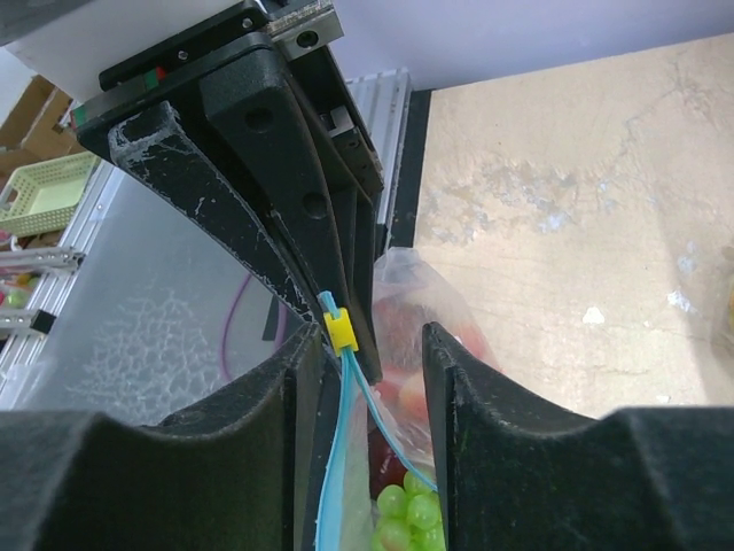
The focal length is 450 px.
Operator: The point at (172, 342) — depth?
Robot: 22.0 in
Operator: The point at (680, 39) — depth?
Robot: 21.1 in
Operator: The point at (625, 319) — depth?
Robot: 15.4 in
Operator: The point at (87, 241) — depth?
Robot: 28.6 in
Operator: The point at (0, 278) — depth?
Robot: 30.1 in
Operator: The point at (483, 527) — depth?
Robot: 2.8 in
